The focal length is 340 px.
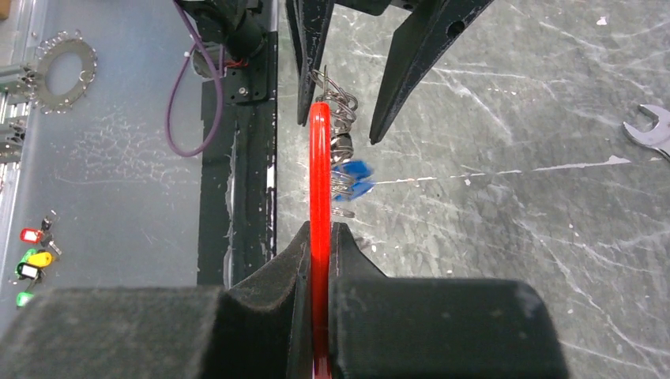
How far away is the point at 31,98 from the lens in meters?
0.642

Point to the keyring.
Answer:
[319,157]

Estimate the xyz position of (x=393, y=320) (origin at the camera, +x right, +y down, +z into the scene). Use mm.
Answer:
(5, 12, 31)

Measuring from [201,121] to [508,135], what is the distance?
1.451 feet

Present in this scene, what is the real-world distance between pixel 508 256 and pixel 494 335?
0.415 m

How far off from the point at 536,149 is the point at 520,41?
14.7cm

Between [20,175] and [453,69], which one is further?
[20,175]

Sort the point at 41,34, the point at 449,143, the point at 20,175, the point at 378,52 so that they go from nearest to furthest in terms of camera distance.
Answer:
the point at 449,143 < the point at 378,52 < the point at 20,175 < the point at 41,34

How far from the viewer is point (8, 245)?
23.28 inches

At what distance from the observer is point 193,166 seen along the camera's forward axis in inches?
20.62

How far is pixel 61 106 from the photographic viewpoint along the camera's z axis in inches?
24.41

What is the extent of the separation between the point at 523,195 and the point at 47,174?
2.500ft

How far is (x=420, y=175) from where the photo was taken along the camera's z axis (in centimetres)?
44.0

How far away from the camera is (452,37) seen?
0.170 meters

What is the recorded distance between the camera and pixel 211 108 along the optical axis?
1.755ft

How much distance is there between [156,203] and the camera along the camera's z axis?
529mm

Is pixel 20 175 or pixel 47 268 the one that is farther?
pixel 20 175

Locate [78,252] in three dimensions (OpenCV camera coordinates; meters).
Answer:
(-0.425, 0.104, 0.549)
